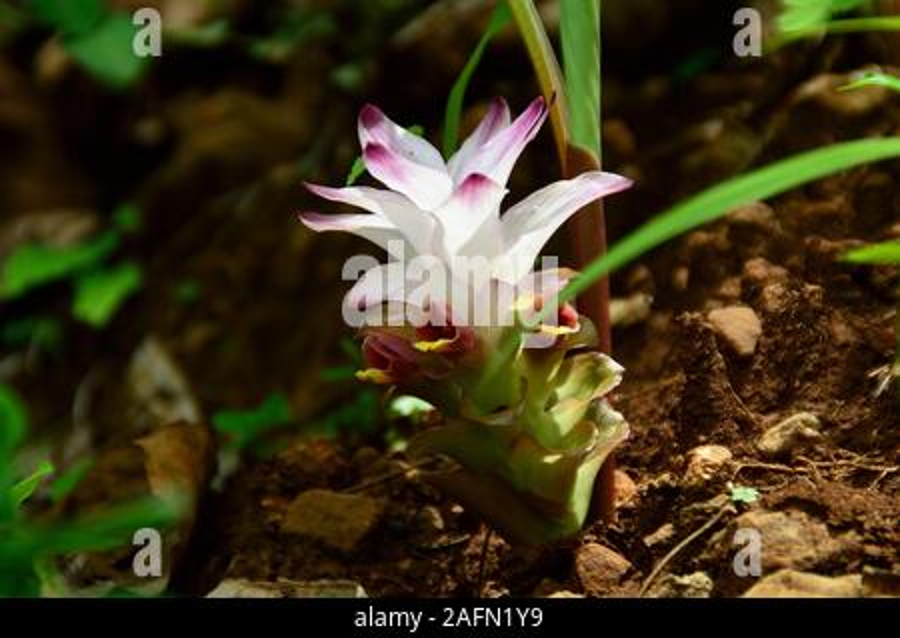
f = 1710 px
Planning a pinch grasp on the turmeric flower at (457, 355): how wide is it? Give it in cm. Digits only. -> 10.9
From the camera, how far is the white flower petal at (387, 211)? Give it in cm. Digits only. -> 58.1
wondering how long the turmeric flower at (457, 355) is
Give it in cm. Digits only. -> 16.1
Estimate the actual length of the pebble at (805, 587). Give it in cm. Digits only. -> 3.6
